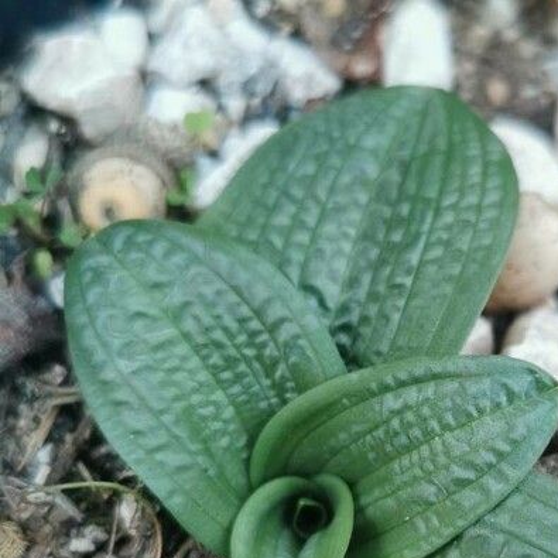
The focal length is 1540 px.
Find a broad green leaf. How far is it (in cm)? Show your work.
Pixel: (190, 360)
Endpoints: (147, 222), (226, 553)
Span in the image = sqrt((226 - 147)^2 + (553 - 222)^2) = 340 px
True span: about 4.8 cm
Distance = focal length * true span / span in the image = 1540 * 4.8 / 340 = 21.7 cm
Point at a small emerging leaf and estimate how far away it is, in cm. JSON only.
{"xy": [414, 449], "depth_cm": 21.1}
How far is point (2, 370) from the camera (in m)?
0.241
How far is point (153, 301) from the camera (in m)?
0.216
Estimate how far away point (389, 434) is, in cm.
21.2
